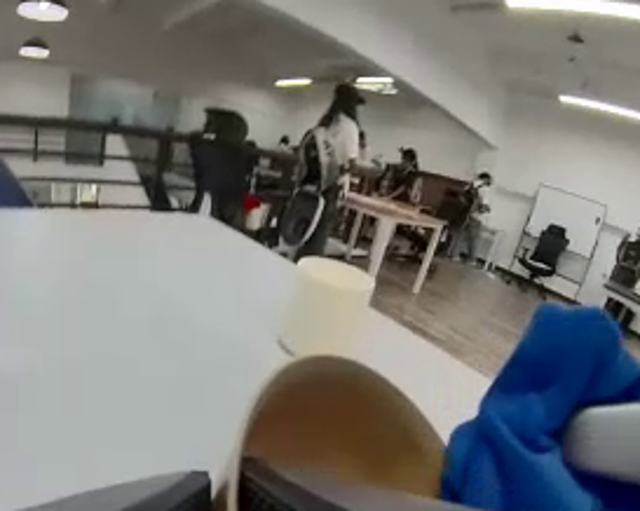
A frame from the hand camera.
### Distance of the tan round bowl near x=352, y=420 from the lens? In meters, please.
0.15 meters.

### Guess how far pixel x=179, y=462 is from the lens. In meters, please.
The camera is 0.18 meters from pixel x=179, y=462.

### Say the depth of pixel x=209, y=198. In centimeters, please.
Its depth is about 188 centimeters.

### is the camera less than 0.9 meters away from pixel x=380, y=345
Yes

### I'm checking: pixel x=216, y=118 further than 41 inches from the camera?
Yes

